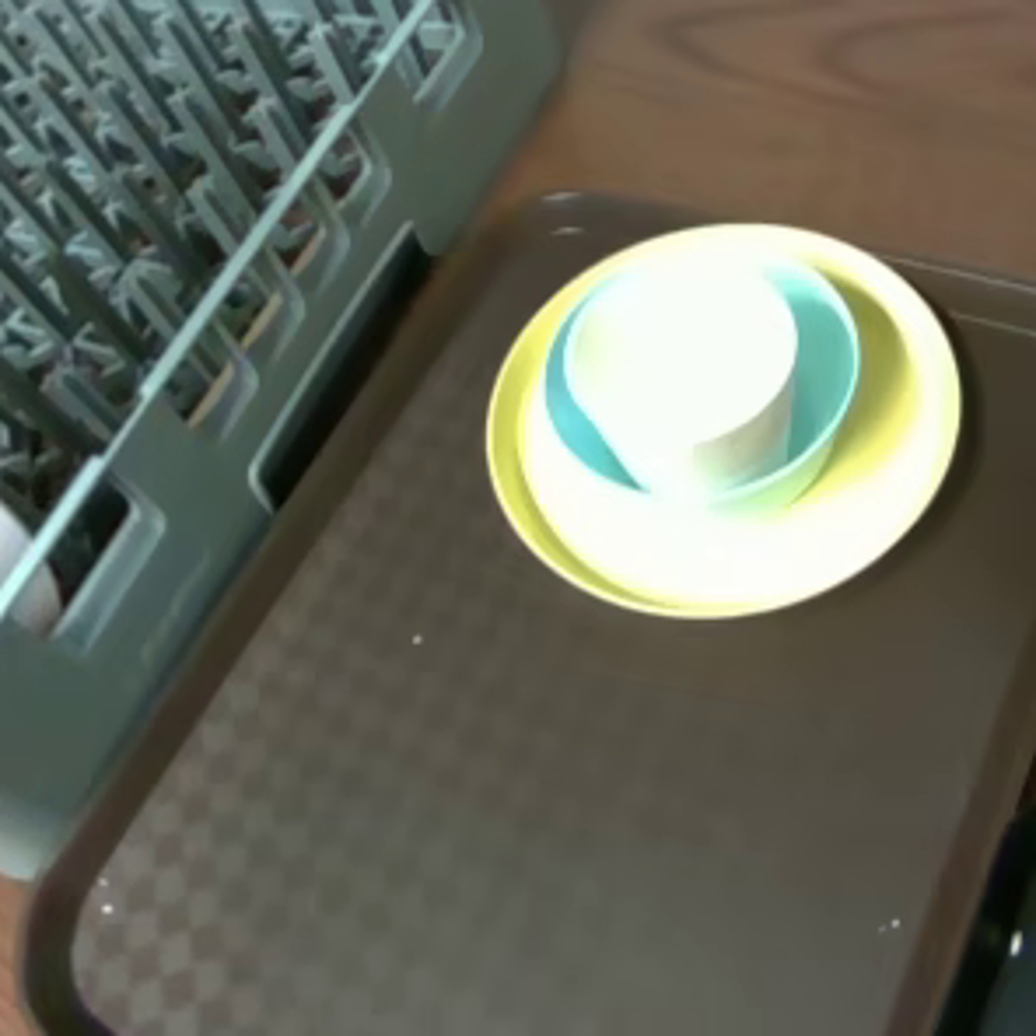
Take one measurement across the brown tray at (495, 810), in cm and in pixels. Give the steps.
Physical size ≈ 29.8 cm
Edges: (252, 559), (1009, 812)
Size in pixels = √((1009 - 252)² + (812 - 559)²) = 798 px
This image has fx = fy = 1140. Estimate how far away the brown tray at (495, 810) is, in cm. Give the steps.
Depth = focal length · physical size / size in pixels = 1140 · 29.8 / 798 = 42.6 cm
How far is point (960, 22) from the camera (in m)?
0.560
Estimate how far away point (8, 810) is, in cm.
40.7
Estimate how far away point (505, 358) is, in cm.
51.0
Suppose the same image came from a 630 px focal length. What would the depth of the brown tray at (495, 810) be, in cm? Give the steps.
Depth = focal length · physical size / size in pixels = 630 · 29.8 / 798 = 23.5 cm
